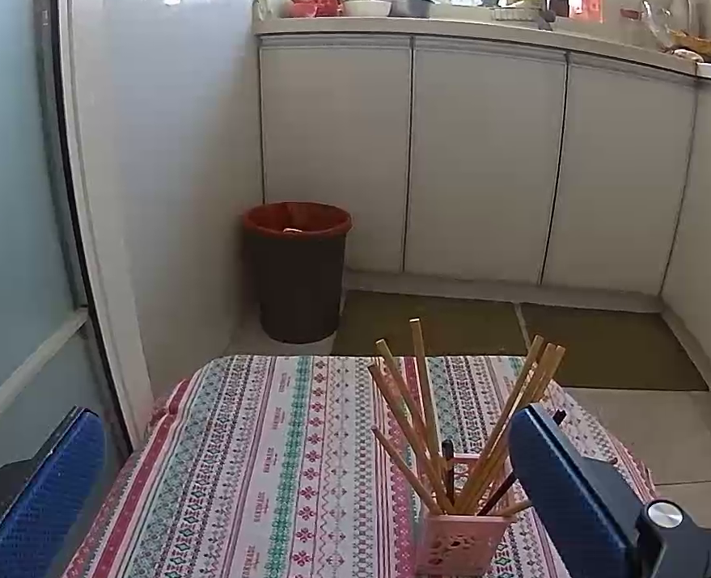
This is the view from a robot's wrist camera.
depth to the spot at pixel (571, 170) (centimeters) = 121.0
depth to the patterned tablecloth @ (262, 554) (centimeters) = 42.2
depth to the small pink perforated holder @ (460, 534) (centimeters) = 37.4
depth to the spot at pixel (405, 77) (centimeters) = 116.8
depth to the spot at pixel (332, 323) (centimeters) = 126.8
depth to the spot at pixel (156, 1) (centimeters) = 65.6
